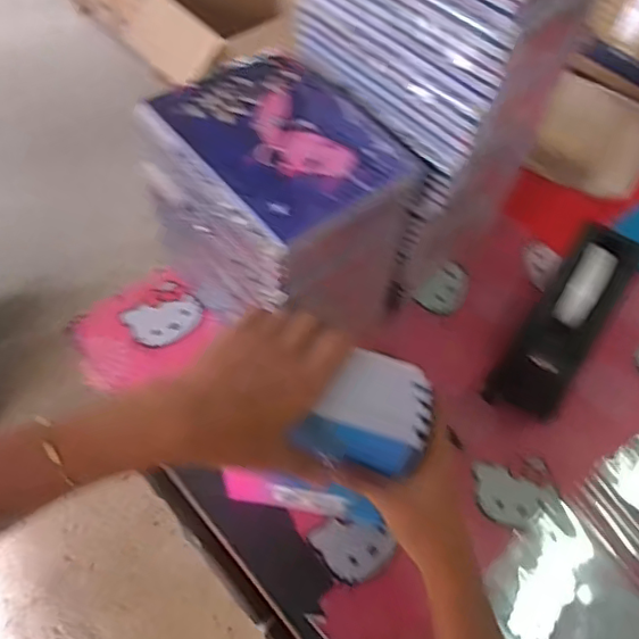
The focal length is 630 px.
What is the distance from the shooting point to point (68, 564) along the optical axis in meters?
1.415

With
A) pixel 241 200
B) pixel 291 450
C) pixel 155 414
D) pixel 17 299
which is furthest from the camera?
pixel 17 299

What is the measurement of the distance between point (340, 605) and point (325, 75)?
0.477m

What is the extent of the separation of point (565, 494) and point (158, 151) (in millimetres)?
495

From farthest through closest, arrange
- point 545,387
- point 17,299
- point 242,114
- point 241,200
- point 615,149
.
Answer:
point 17,299, point 615,149, point 545,387, point 242,114, point 241,200

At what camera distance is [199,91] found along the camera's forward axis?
556 mm

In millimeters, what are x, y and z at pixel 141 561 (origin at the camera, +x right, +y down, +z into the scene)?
(-398, 543, 1430)

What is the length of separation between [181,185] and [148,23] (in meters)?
1.797

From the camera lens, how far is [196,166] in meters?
0.516

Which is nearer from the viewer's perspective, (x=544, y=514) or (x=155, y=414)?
(x=155, y=414)

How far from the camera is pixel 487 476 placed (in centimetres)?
61.5

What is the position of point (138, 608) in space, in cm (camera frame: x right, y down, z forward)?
(-39.3, 62.9, 138.2)

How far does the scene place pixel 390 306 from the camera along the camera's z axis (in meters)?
0.699

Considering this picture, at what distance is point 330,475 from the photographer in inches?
18.16

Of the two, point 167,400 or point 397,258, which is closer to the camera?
point 167,400

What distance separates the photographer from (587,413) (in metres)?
0.657

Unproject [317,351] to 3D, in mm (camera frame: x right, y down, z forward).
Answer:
(-1, 23, 444)

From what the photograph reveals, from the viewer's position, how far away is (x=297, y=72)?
596 millimetres

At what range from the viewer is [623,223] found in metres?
0.825

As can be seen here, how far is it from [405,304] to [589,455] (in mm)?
250

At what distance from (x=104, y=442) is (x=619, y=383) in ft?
1.813

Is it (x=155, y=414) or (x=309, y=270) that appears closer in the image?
(x=155, y=414)

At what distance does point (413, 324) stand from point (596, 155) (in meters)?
0.403
